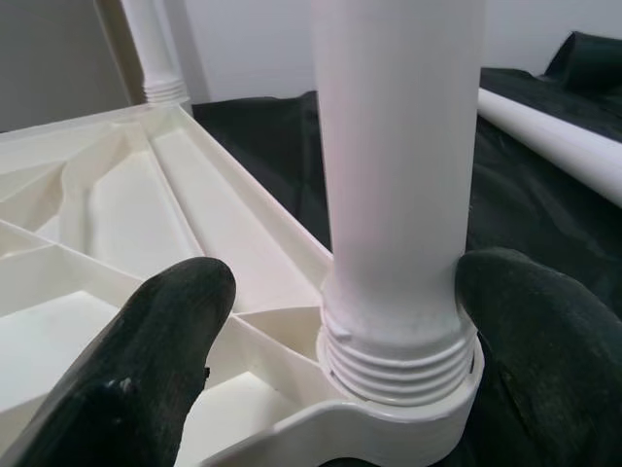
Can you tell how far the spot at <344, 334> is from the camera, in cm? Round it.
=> 11
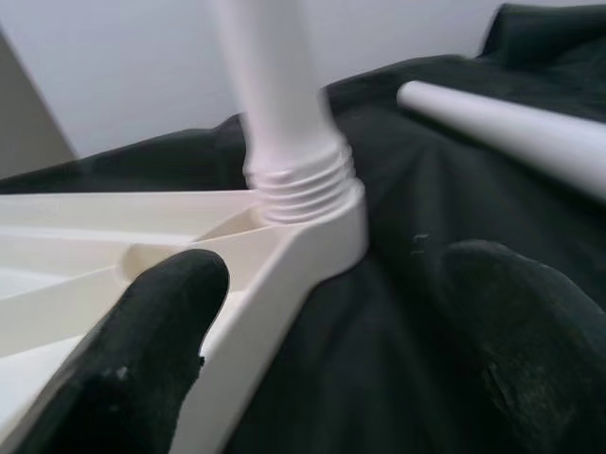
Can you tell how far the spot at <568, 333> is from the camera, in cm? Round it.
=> 6
